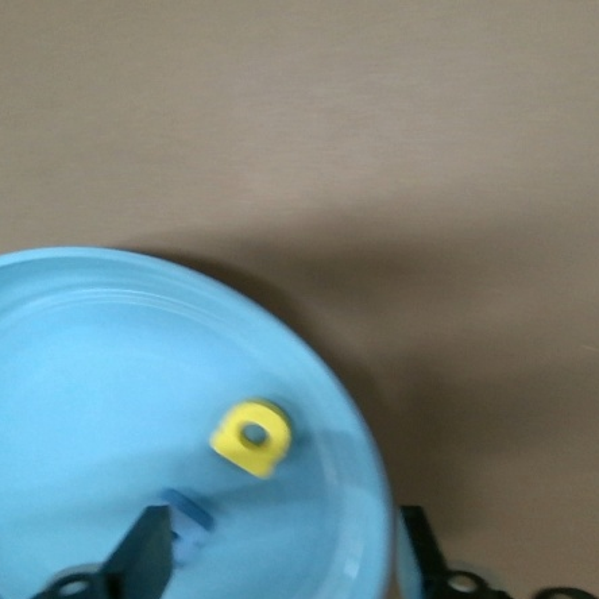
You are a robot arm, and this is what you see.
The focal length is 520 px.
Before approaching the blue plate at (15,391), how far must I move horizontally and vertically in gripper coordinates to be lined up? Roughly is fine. Go 0.10 m to the left and 0.04 m up.
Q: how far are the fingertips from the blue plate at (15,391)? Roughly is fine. Distance is 0.11 m.
